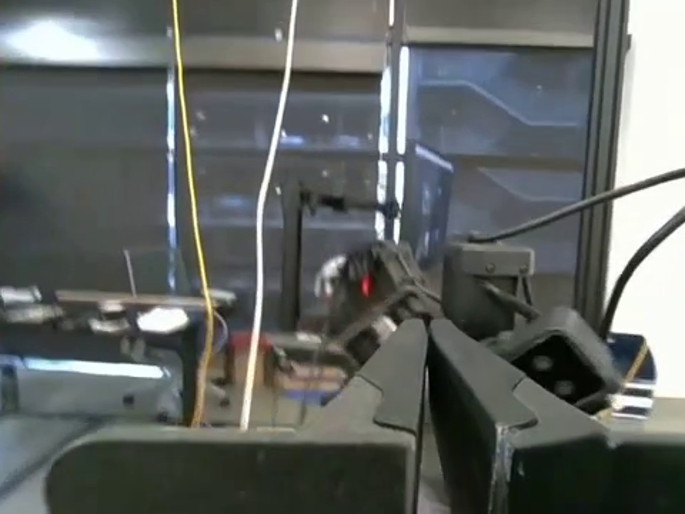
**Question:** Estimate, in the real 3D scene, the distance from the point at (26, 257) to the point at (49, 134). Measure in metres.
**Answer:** 0.86 metres

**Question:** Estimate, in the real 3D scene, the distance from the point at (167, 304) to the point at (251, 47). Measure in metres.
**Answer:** 1.81 metres

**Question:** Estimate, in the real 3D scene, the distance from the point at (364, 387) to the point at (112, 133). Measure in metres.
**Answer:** 3.63 metres

